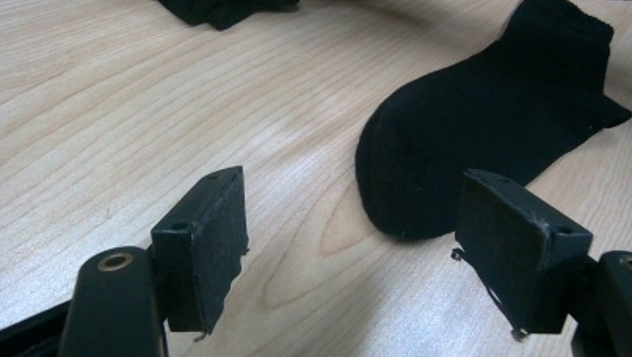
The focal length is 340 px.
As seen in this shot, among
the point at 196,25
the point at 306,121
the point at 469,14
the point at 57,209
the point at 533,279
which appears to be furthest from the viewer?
the point at 469,14

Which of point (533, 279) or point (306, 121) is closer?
point (533, 279)

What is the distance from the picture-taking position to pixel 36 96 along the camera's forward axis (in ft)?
0.460

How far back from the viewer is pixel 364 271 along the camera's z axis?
12.6 cm

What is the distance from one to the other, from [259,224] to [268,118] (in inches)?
2.11

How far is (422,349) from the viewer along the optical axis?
0.114 m

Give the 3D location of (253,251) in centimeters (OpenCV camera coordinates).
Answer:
(-2.2, 2.6, 12.2)

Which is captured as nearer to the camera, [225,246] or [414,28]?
[225,246]

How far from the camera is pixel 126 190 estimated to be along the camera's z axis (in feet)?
0.412

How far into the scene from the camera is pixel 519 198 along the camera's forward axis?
0.079 m

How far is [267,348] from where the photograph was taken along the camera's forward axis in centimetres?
10.6

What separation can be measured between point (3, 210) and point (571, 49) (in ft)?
1.066

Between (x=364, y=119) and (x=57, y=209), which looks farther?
(x=364, y=119)

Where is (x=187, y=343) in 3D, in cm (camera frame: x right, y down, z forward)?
(-3.9, 5.0, 10.3)

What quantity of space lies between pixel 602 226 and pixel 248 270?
16.7 centimetres

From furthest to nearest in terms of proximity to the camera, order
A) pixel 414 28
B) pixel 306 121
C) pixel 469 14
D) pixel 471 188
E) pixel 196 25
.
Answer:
pixel 469 14 > pixel 414 28 > pixel 196 25 > pixel 306 121 > pixel 471 188

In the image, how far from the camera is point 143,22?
0.576 ft

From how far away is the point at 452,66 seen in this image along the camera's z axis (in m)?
0.204

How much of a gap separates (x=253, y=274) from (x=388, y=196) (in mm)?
63

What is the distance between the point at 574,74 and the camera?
0.722ft

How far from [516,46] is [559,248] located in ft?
0.692

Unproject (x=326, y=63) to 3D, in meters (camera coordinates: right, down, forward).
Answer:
(0.006, -0.063, 0.186)

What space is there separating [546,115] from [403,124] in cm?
9.5
